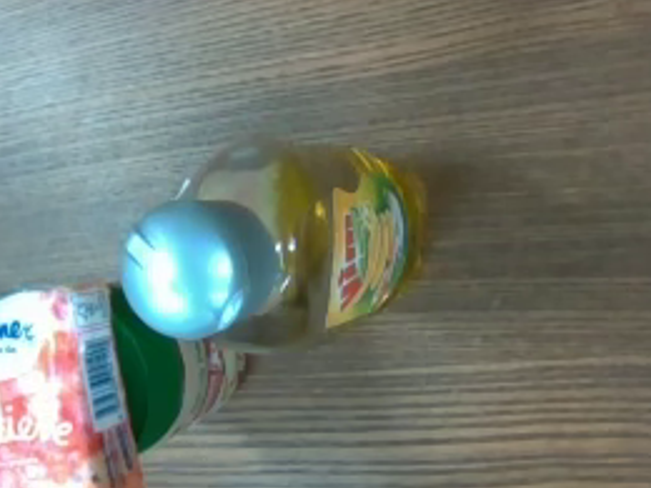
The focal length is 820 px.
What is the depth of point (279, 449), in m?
0.351
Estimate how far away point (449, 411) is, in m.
0.323
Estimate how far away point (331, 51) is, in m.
0.331
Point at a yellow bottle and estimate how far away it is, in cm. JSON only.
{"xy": [279, 251], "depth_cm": 19.5}
